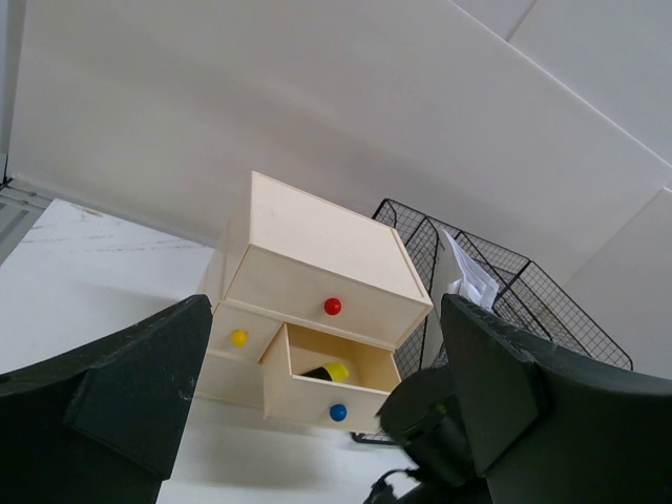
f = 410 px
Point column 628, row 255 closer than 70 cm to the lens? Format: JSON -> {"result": false}
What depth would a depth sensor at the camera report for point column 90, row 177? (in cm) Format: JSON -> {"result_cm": 68.2}
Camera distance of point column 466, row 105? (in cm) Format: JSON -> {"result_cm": 71.6}
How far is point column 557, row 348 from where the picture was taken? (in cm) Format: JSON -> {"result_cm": 9.2}
